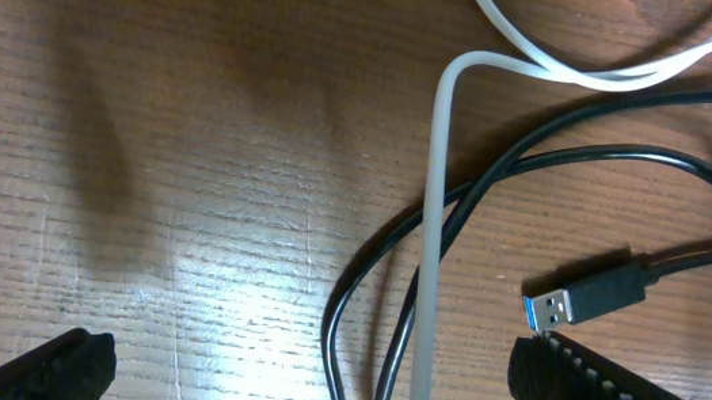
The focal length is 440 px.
the black USB plug left/right of gripper:
right
jaw tips to the black USB plug forward along the approach axis:
4.4 centimeters
